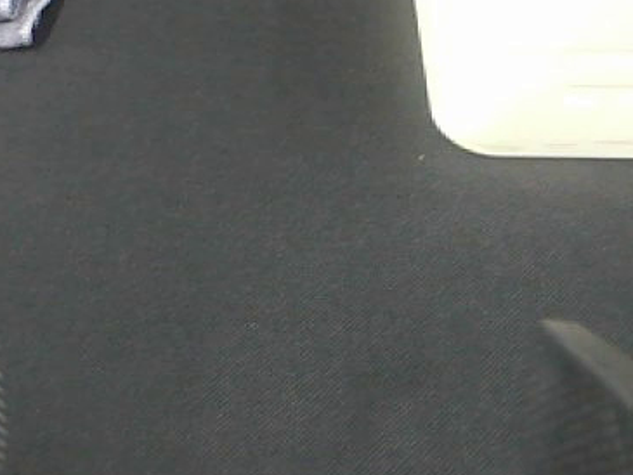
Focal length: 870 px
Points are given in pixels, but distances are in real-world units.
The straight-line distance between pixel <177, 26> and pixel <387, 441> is 0.26 meters.
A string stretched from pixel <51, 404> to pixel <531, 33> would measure 0.25 meters.
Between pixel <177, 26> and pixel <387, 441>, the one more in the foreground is pixel <387, 441>.
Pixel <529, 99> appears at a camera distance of 0.40 meters.
